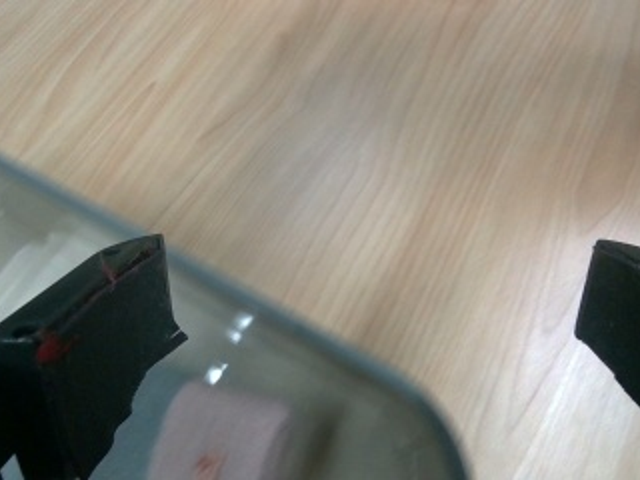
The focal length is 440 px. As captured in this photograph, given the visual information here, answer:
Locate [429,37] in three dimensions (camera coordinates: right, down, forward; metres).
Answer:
(0.073, -0.136, 0.287)

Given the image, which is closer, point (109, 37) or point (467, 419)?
point (467, 419)

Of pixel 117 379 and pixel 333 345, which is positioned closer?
pixel 117 379

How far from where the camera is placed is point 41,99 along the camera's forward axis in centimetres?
30.8

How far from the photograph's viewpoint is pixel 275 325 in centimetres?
22.6

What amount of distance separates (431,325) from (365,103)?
0.470 ft

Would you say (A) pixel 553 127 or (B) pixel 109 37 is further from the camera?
(B) pixel 109 37

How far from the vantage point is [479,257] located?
0.746ft

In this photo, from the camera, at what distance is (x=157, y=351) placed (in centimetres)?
8.4

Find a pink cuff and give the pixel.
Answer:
[221, 441]

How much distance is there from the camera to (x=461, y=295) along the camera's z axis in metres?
0.221

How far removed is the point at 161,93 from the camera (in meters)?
0.297

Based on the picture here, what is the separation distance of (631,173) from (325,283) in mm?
181

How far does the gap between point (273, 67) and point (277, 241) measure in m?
0.127

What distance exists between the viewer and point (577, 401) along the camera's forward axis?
196 millimetres

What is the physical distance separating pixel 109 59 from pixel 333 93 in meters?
0.168

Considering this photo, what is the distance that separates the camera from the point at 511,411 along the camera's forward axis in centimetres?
19.8

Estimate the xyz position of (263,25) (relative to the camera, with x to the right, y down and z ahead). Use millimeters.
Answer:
(-40, -153, 309)
